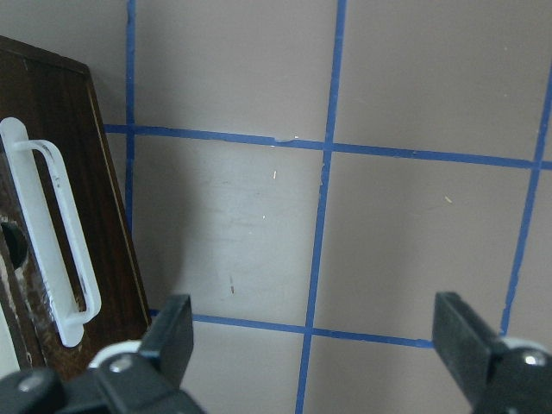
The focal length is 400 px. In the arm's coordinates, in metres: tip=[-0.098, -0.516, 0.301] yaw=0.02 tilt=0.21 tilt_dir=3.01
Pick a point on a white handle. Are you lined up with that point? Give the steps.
White handle: at (18, 147)
Spot straight below the gripper: (357, 190)
Error right in the image ~ -0.257 m
Error up in the image ~ 0.060 m
Image right, in the arm's axes = (cos(yaw), sin(yaw)) = (cos(0.02), sin(0.02)) = (1.000, 0.020)
Image up, in the arm's axes = (-sin(yaw), cos(yaw)) = (-0.020, 1.000)
Move = error right * image right + error up * image up = -0.257 * (1.000, 0.020) + 0.060 * (-0.020, 1.000) = (-0.258, 0.055) m
Target = tip + move = (-0.098, -0.516) + (-0.258, 0.055) = (-0.356, -0.461) m
Distance to move = sqrt((-0.258)**2 + 0.055**2) = 0.264 m
Lined up (within 0.02 m)? 0.264 >= 0.02, so no
